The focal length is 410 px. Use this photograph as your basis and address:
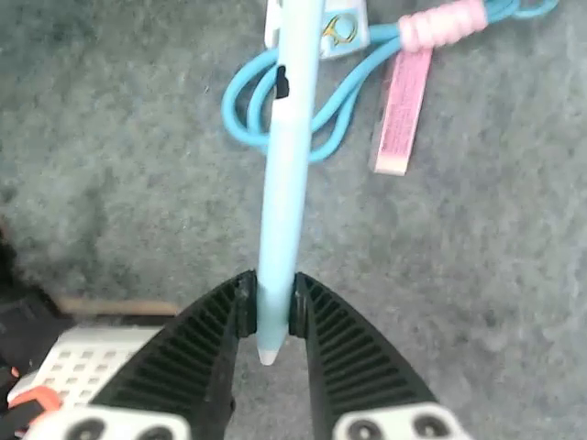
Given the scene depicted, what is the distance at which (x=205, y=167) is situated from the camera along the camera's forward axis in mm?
206

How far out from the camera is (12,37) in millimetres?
181

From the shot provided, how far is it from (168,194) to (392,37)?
0.428 ft

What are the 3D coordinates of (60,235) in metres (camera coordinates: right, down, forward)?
(-0.121, 0.007, 0.208)

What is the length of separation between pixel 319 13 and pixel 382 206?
5.22 inches

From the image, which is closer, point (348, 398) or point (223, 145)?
point (348, 398)

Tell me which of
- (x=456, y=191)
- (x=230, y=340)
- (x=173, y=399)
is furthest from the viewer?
(x=456, y=191)

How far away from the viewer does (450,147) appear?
217 mm

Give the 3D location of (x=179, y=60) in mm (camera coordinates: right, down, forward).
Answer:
(-57, -74, 192)

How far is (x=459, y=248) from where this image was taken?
9.26 inches

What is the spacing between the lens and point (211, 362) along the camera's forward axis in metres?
0.093

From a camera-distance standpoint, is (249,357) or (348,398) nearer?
(348,398)

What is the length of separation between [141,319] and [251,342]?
0.061 metres

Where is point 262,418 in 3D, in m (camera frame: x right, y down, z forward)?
(-0.024, 0.120, 0.251)

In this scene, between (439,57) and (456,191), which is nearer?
(439,57)

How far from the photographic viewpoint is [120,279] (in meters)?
0.218

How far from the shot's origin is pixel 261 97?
19.7cm

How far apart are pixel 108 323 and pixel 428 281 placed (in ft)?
0.585

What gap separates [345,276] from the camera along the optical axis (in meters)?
0.231

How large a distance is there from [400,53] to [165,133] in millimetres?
116

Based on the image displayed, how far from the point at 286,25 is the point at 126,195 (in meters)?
0.138

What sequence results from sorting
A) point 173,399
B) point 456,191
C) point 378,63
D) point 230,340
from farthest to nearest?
1. point 456,191
2. point 378,63
3. point 230,340
4. point 173,399

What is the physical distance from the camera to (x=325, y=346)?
102mm
